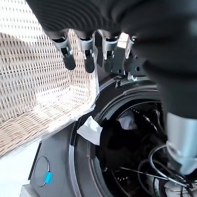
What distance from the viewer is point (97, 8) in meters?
0.06

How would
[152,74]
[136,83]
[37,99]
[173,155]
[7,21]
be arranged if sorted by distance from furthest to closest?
[136,83]
[37,99]
[7,21]
[173,155]
[152,74]

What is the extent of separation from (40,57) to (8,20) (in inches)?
3.11

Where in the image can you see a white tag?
[89, 128]

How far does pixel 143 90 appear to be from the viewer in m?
0.38

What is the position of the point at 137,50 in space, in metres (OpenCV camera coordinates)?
(0.019, -0.023, 0.065)

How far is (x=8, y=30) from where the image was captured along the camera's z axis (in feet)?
0.74

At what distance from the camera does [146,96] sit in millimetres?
385

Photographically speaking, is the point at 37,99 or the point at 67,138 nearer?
the point at 37,99

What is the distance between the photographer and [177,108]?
0.228ft

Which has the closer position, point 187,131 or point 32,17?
point 187,131

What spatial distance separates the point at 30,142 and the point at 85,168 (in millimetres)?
236

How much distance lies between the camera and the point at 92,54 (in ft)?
0.52

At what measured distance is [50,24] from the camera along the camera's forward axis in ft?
0.26

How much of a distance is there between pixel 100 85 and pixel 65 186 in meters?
0.36

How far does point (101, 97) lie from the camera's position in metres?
0.44

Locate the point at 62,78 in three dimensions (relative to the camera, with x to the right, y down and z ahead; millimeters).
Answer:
(-92, -50, 332)
